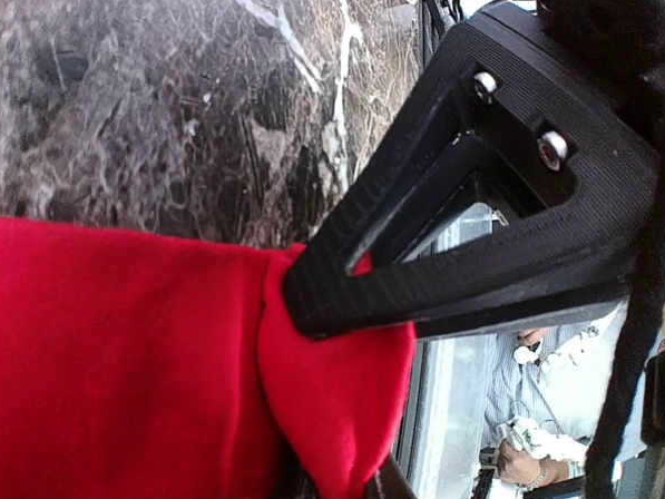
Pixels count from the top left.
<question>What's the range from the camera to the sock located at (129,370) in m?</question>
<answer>0.054 meters.</answer>
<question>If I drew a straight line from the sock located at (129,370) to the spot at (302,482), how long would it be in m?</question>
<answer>0.040 meters.</answer>
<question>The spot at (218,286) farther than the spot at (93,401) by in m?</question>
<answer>0.024 meters.</answer>
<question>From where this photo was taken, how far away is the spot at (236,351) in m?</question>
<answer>0.073 meters.</answer>
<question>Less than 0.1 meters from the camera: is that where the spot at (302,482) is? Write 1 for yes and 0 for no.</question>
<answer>1</answer>
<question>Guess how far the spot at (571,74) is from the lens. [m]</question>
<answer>0.059 meters.</answer>
